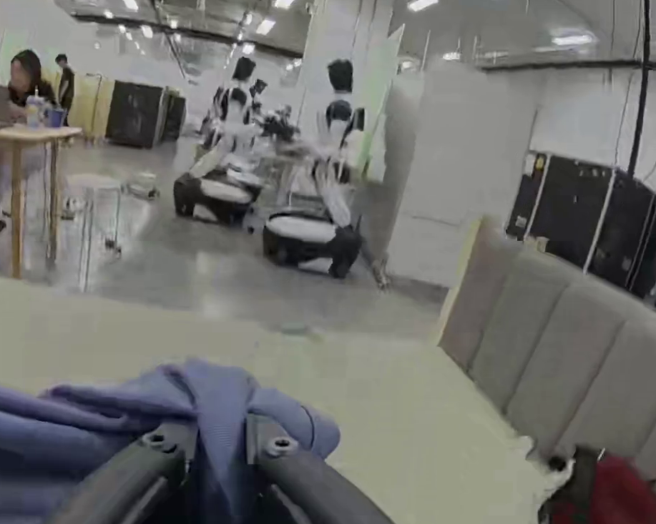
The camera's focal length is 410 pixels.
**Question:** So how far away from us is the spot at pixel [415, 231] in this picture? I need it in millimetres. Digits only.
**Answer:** 3053

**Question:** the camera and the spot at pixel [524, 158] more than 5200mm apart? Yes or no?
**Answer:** No.

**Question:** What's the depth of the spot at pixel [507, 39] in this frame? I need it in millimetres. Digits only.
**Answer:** 7022

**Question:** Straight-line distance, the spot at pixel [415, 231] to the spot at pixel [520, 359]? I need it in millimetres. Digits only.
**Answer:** 2288

